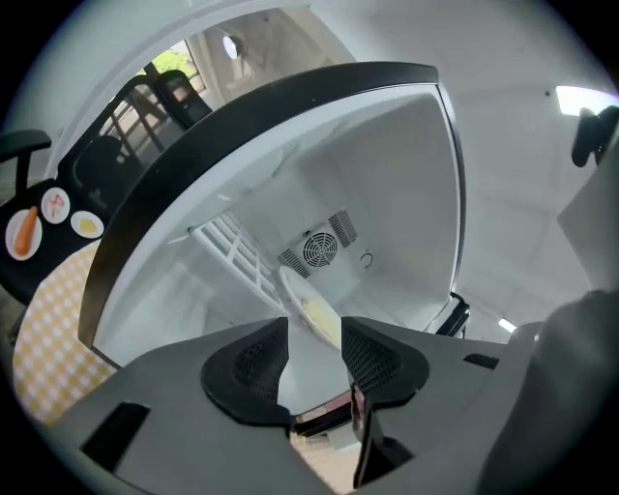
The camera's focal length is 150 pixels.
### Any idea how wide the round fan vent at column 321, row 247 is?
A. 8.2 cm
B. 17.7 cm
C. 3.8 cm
A

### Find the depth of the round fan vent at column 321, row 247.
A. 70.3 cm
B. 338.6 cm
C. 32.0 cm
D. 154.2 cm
C

